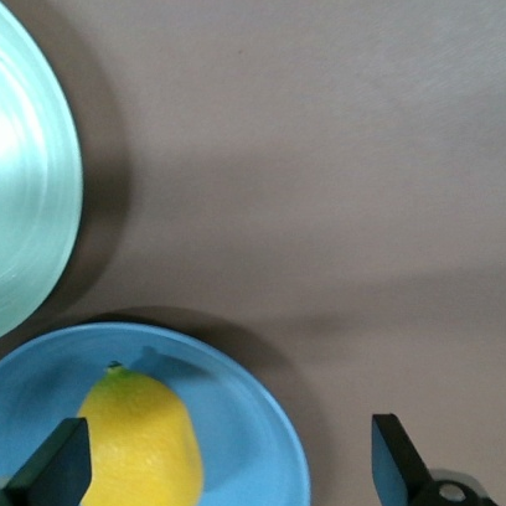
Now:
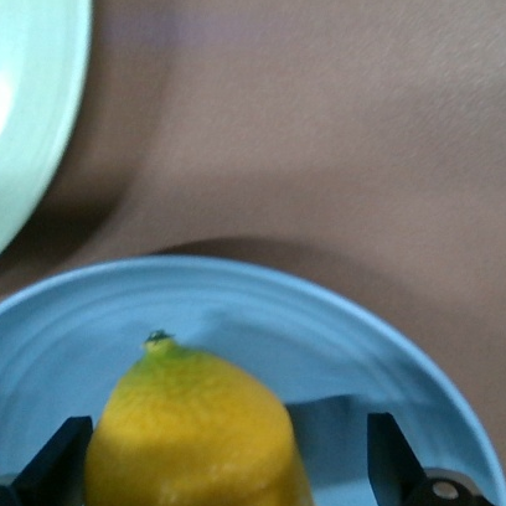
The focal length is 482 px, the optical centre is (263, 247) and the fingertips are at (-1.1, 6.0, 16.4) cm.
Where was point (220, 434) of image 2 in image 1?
[141, 419]
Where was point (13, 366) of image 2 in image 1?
[30, 380]
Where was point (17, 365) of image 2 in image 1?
[33, 379]
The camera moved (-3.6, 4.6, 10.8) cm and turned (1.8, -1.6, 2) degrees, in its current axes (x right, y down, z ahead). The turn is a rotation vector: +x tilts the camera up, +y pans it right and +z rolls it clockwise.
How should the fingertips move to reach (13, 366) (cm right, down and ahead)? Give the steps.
In image 1: (30, 380)
Lens distortion: small
Corrected for the turn = (30, 380) rotated by (-1.8, 1.6, -2) degrees = (49, 402)
Parallax in x = 49 − 13 = 36 px
Pixels from centre = 49 − 263 = -214 px
Depth = (focal length × move right − pixels from centre × move ahead) ÷ parallax = (482 × (-3.6) − (-214) × 10.8) ÷ 36 = (-1735.2 − (-2311.2)) ÷ 36 = 576 ÷ 36 = 16.0 cm
Right of the camera = (x − centre x) × depth ÷ focal length = (13 − 263) × 16.0 ÷ 482 = -8.3 cm
Down from the camera = (y − centre y) × depth ÷ focal length = (366 − 247) × 16.0 ÷ 482 = 4.0 cm
From the fingertips = (right, down, depth) − fingertips = (-8.3, 4.0, 16.0) − (-1.1, 6.0, 16.4) = (-7.2, -2.0, -0.4) cm
Would the fingertips close on that exact spot? no
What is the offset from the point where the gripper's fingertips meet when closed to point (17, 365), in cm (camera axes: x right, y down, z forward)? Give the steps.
In image 1: (33, 379)
Lens distortion: small
Corrected for the turn = (33, 379) rotated by (-1.8, 1.6, -2) degrees = (52, 401)
Parallax in y = 401 − 365 = 36 px
Pixels from centre = 401 − 247 = 154 px
Depth = (focal length × move down − pixels from centre × move ahead) ÷ parallax = (482 × 4.6 − 154 × 10.8) ÷ 36 = (2217.2 − 1663.2) ÷ 36 = 554 ÷ 36 = 15.4 cm
Right of the camera = (x − centre x) × depth ÷ focal length = (17 − 263) × 15.4 ÷ 482 = -7.9 cm
Down from the camera = (y − centre y) × depth ÷ focal length = (365 − 247) × 15.4 ÷ 482 = 3.8 cm
From the fingertips = (right, down, depth) − fingertips = (-7.9, 3.8, 15.4) − (-1.1, 6.0, 16.4) = (-6.8, -2.2, -1.0) cm
Would the fingertips close on that exact spot? no
